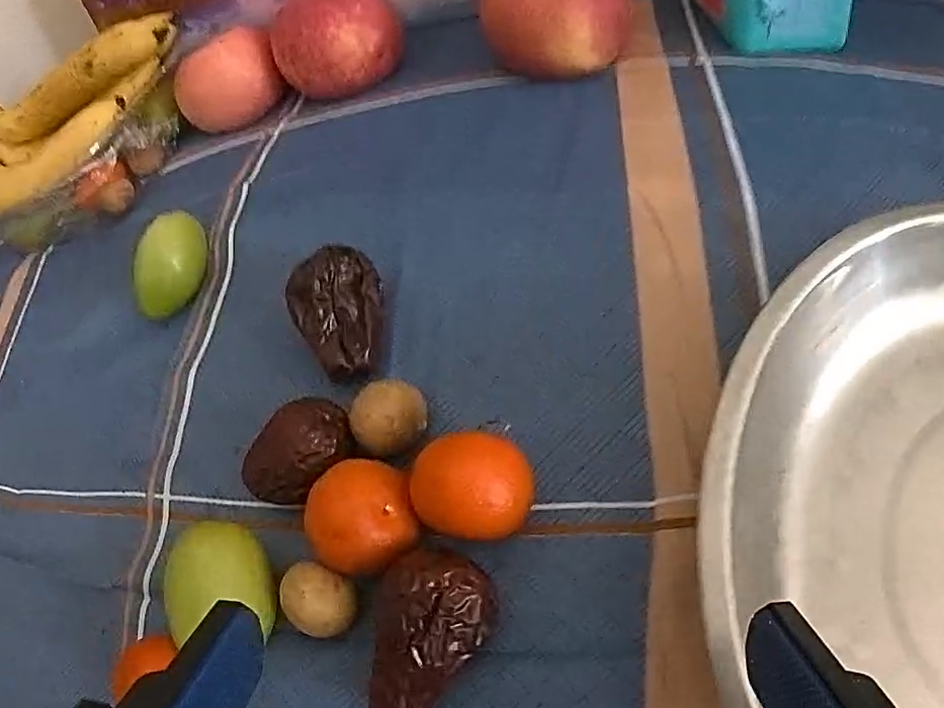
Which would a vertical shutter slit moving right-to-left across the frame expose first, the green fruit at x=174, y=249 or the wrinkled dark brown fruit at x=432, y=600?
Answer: the wrinkled dark brown fruit
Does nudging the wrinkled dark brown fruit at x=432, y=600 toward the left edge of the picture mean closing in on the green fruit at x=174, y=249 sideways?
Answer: yes
